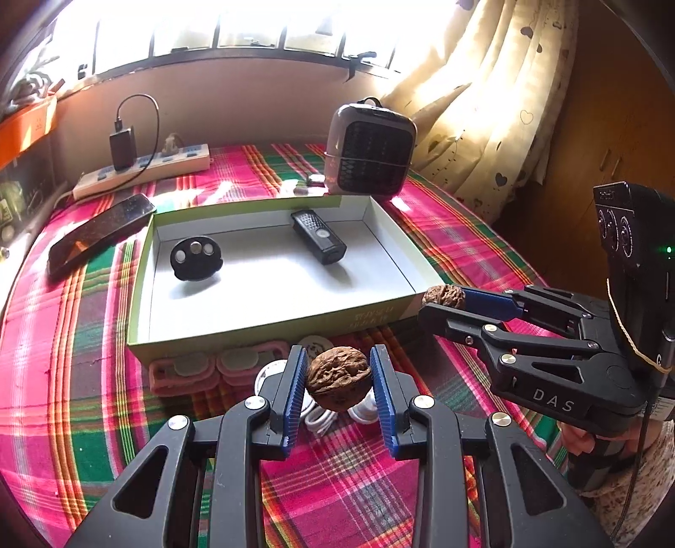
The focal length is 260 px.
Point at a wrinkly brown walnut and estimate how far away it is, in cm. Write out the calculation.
Pixel: (338, 381)
Opposite edges: (311, 395), (367, 361)
Span in the image = sqrt((367 - 311)^2 + (395 - 361)^2) = 66 px
Physical span: about 2.8 cm
Depth = focal length * physical span / span in the image = 260 * 2.8 / 66 = 11.0 cm
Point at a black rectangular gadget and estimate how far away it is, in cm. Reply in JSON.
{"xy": [324, 244], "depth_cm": 23.2}
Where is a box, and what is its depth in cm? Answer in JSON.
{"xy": [270, 290], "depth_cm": 21.1}
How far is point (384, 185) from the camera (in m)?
0.334
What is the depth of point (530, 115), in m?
0.523
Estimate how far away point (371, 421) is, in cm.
14.7
